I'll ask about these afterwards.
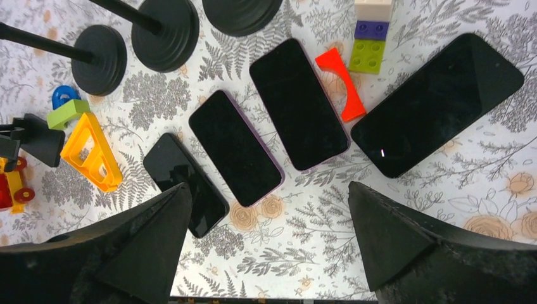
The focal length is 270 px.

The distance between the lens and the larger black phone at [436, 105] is 264 millimetres.
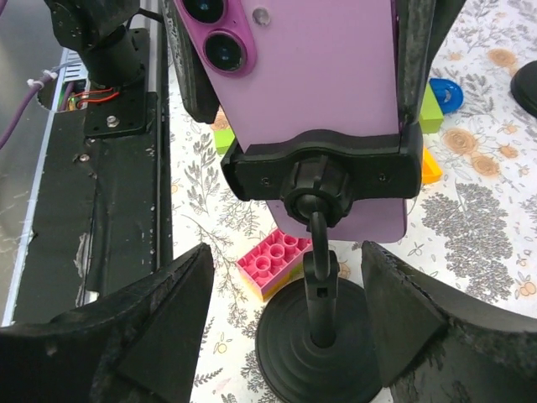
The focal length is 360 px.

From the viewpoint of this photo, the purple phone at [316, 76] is 126 millimetres away.
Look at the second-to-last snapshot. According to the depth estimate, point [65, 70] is 480 millimetres from the camera.
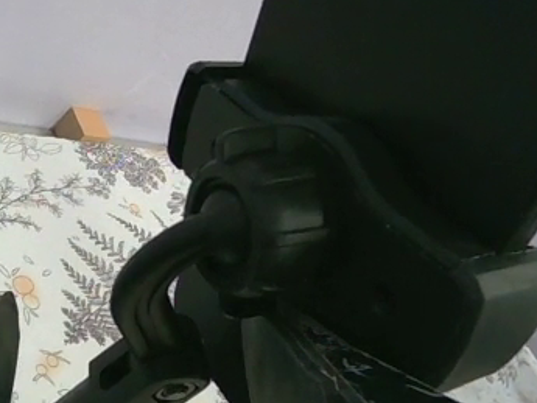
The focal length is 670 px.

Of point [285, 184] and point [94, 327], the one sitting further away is point [94, 327].
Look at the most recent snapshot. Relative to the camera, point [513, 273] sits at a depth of 107 millimetres.
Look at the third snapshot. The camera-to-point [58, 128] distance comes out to 452 millimetres.
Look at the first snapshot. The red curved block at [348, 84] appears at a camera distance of 279 millimetres.
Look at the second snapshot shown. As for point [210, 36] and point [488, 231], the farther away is point [488, 231].
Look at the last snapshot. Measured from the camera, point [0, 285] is 319 millimetres away.
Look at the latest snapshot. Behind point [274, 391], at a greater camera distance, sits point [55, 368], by 199 millimetres.
